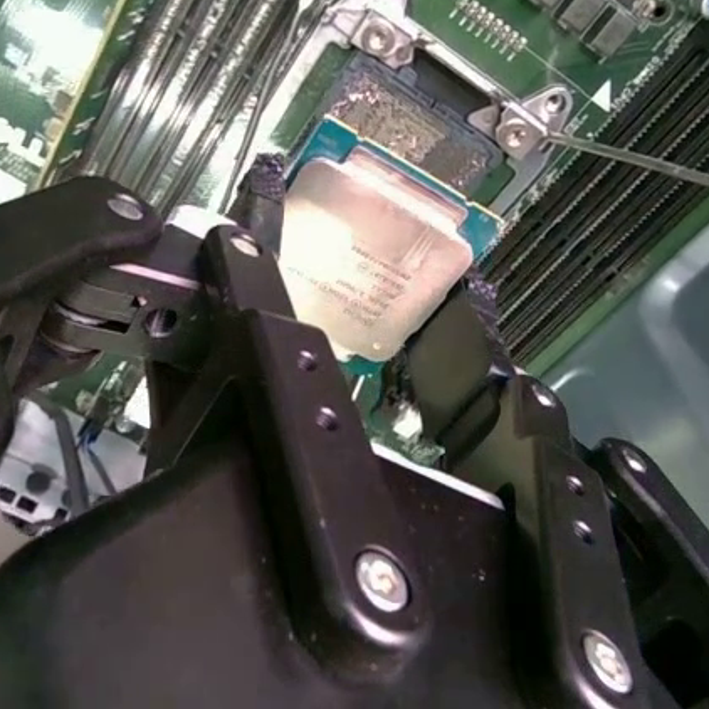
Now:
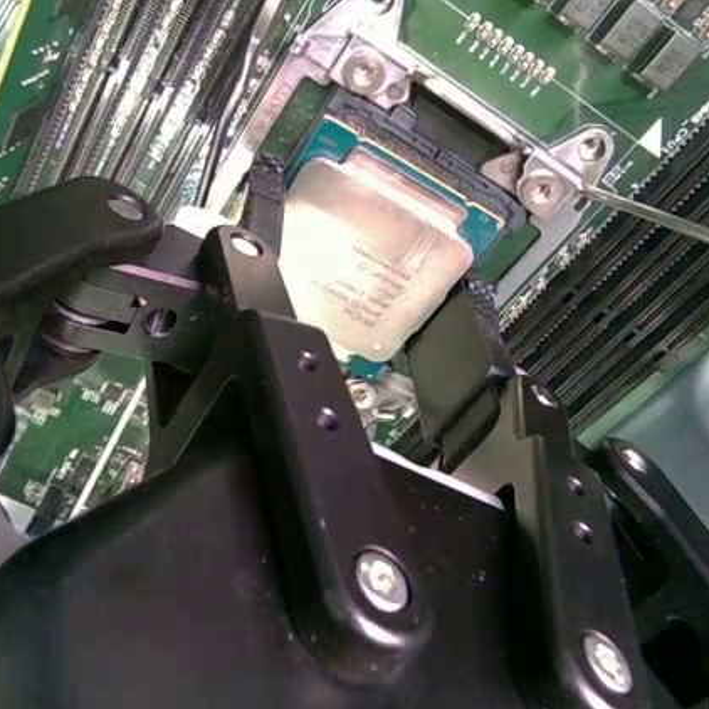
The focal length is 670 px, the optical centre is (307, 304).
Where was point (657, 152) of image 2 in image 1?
[607, 107]
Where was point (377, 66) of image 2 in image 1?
[388, 33]
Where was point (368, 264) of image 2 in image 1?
moved
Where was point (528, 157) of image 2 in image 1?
[505, 108]
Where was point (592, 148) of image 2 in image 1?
[555, 103]
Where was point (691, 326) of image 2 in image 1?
[635, 252]
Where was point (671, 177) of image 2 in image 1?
[617, 127]
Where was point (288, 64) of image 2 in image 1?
[318, 31]
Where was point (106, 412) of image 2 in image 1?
hidden
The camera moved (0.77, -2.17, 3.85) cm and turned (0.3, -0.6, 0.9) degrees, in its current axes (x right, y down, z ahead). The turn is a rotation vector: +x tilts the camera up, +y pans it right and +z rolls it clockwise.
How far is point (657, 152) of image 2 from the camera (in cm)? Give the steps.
Match in image 1: (607, 107)
Lens distortion: small
With the camera's turn undone = (607, 107) rotated by (-0.3, 0.6, -0.9) degrees = (612, 105)
Disparity in y = 105 - 152 = -47 px
Pixels from centre = 105 - 304 = -199 px
Depth = (focal length * move down - pixels from centre * move ahead) / disparity = (670 * (-2.17) - (-199) * 3.85) / (-47) = (-1453.9 - (-766.15)) / (-47) = -687.75 / (-47) = 14.6 cm
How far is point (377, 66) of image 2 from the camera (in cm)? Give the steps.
Match in image 1: (388, 33)
Lens distortion: small
With the camera's turn undone = (388, 33) rotated by (-0.3, 0.6, -0.9) degrees = (391, 35)
Disparity in y = 35 - 66 = -31 px
Pixels from centre = 35 - 304 = -269 px
Depth = (focal length * move down - pixels from centre * move ahead) / disparity = (670 * (-2.17) - (-269) * 3.85) / (-31) = (-1453.9 - (-1035.65)) / (-31) = -418.25 / (-31) = 13.5 cm
